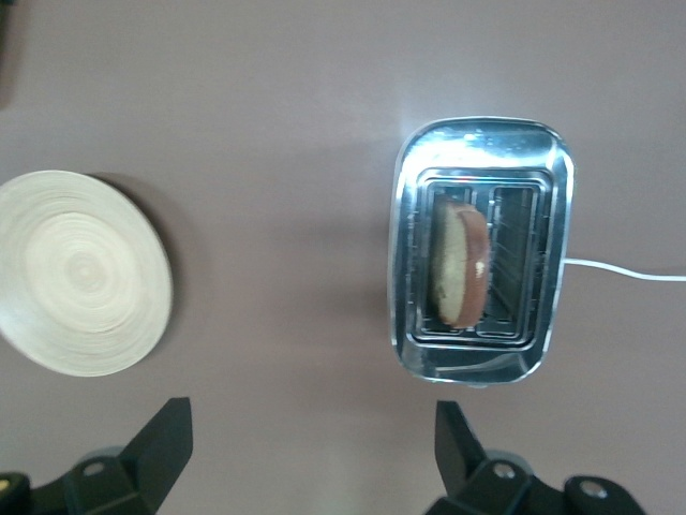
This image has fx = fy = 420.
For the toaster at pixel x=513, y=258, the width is 0.155 meters.
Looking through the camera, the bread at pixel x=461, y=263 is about 0.339 meters away.
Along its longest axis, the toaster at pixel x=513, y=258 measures 0.248 meters.
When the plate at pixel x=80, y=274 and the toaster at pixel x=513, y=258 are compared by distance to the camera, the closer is the toaster.
